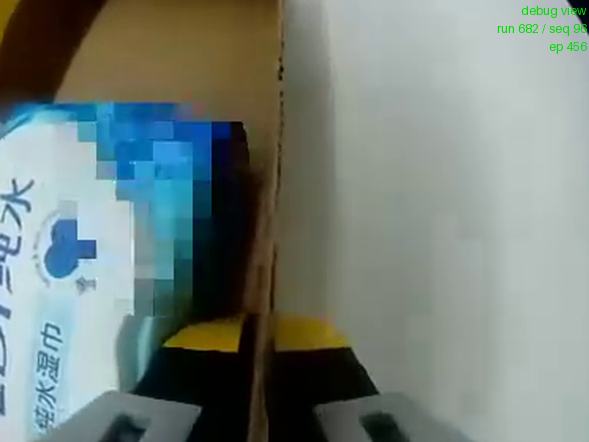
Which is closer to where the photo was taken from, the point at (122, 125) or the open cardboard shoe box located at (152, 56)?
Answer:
the point at (122, 125)
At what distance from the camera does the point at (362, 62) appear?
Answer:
16.7 cm
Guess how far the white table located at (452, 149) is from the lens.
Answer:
15.6 cm
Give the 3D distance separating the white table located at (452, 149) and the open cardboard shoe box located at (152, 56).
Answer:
17.1 cm
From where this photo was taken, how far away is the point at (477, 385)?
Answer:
12.6 cm
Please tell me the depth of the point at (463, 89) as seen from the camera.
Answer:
16.6 cm
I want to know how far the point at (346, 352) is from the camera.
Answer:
8.5 cm
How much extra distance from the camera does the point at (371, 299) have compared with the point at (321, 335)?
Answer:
4.3 cm
